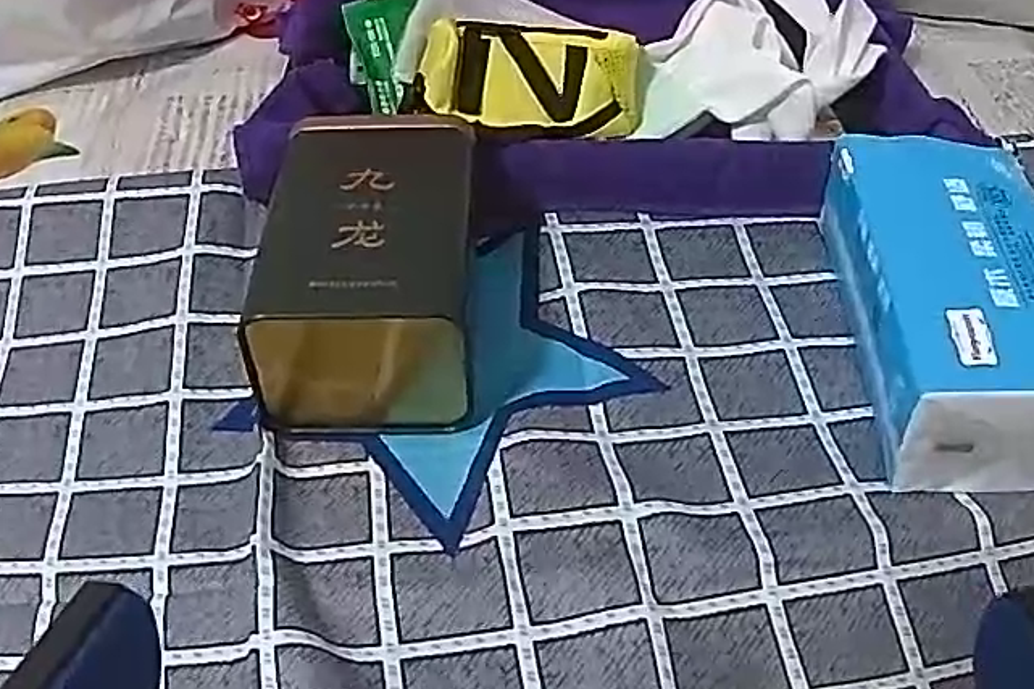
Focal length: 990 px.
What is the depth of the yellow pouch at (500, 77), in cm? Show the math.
Physical size ≈ 10.7 cm
Opposite edges: (420, 71), (642, 88)
Size in pixels = √((642 − 420)² + (88 − 71)²) = 223 px
Distance = focal length × physical size / size in pixels = 990 × 10.7 / 223 = 47.5 cm
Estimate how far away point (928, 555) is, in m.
0.33
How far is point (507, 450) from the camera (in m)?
0.35
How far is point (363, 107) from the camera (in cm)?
49.5
